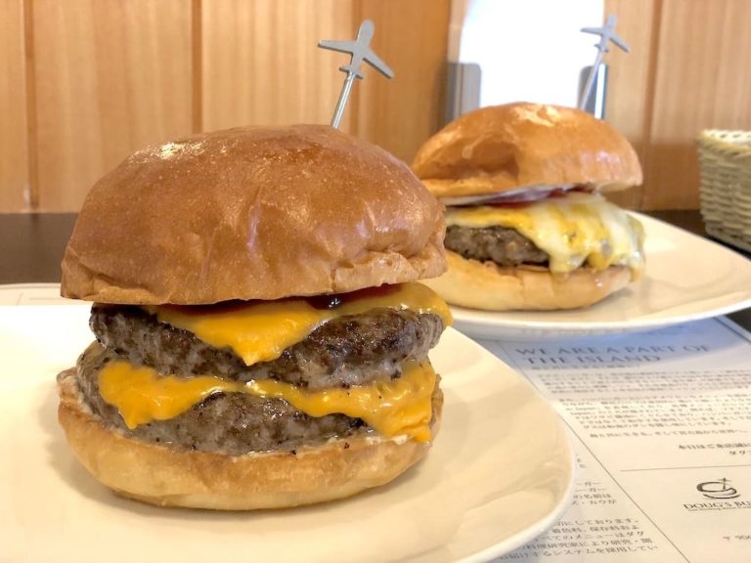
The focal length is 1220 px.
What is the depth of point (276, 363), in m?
0.336
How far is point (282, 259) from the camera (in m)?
0.326
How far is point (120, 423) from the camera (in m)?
0.342
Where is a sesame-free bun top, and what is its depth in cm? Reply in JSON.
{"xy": [252, 219], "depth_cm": 32.8}
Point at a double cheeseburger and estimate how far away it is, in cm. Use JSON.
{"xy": [254, 322], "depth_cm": 33.0}
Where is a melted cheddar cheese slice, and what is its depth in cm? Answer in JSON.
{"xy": [354, 401], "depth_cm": 33.8}
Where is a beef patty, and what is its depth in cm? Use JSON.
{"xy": [223, 418], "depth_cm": 33.2}
